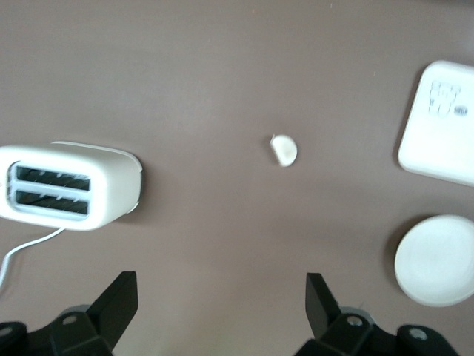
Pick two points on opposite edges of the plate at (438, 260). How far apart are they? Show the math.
Actual span ≈ 20.5 cm
Edge pixels: (434, 216), (434, 306)
Span in the image = 306 − 216 = 90 px
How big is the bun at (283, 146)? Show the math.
Actual span ≈ 6.7 cm
Edge pixels: (278, 135), (292, 163)
Span in the image = √((292 − 278)² + (163 − 135)²) = 31 px
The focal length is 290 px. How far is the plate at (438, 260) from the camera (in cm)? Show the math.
Distance = focal length × actual span ÷ span in the image = 290 × 20.5 ÷ 90 = 66.1 cm
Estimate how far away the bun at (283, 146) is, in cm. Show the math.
Distance = focal length × actual span ÷ span in the image = 290 × 6.7 ÷ 31 = 62.7 cm
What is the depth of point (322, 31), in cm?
57.6
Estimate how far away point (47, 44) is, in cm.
59.5
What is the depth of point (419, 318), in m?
0.659
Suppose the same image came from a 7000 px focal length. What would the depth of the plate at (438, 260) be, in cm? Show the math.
Distance = focal length × actual span ÷ span in the image = 7000 × 20.5 ÷ 90 = 1594.4 cm
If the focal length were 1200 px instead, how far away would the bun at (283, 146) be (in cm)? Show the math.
Distance = focal length × actual span ÷ span in the image = 1200 × 6.7 ÷ 31 = 259.4 cm
